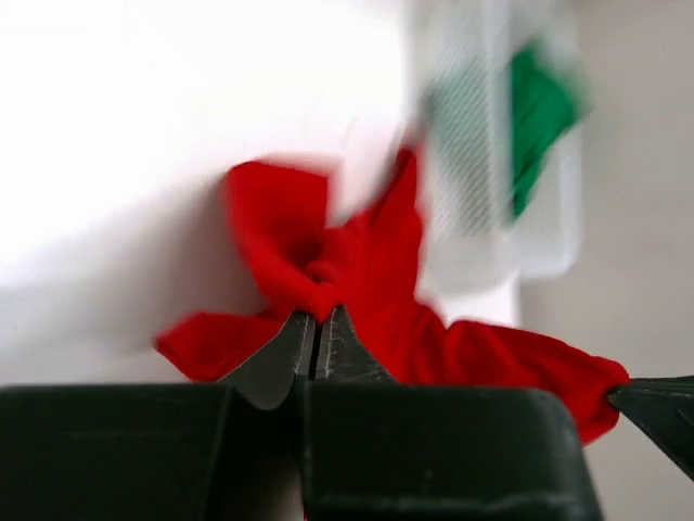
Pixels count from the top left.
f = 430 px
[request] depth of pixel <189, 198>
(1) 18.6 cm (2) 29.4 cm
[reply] 2
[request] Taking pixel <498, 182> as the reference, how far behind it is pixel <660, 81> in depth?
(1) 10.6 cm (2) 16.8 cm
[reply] 2
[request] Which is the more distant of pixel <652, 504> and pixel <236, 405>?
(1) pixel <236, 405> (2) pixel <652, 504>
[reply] 2
